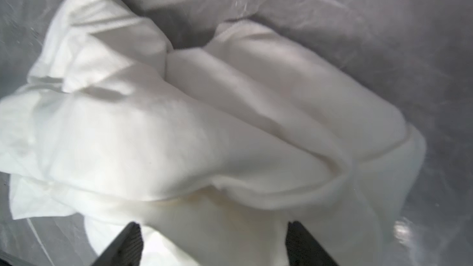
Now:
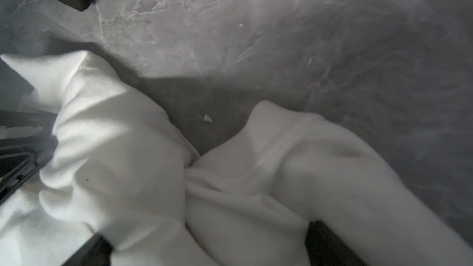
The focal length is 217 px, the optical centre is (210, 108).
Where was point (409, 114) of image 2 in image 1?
[288, 19]
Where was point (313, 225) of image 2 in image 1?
moved
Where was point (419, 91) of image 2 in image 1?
[290, 6]
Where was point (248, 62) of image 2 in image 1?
[203, 12]
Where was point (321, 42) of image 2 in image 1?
out of view
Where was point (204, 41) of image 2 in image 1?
[177, 6]
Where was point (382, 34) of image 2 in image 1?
out of view
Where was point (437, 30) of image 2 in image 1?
out of view
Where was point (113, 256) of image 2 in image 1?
moved
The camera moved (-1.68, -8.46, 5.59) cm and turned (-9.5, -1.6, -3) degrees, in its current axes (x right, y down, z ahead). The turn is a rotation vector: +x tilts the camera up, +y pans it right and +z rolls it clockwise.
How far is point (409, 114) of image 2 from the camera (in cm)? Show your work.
Same point in image 1: (288, 19)
Lens distortion: small, but non-square pixels can throw off triangulation
Estimated depth ≈ 8.8 cm
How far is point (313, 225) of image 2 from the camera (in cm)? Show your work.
Same point in image 1: it moved, so can't triangulate
Estimated depth ≈ 8.7 cm
